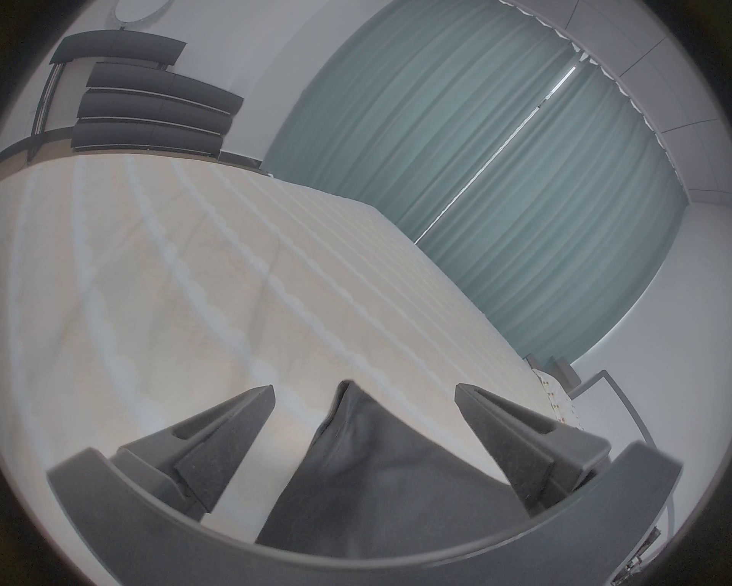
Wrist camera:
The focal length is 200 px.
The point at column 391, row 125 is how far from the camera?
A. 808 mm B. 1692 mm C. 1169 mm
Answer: C. 1169 mm
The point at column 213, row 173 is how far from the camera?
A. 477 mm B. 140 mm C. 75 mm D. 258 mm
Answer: D. 258 mm
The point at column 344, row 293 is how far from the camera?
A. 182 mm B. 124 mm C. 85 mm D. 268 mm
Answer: D. 268 mm
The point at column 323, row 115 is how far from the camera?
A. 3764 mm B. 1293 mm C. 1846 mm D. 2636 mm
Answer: B. 1293 mm
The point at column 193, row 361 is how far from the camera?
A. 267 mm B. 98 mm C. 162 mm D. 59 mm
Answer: B. 98 mm
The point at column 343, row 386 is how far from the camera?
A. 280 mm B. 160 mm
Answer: B. 160 mm
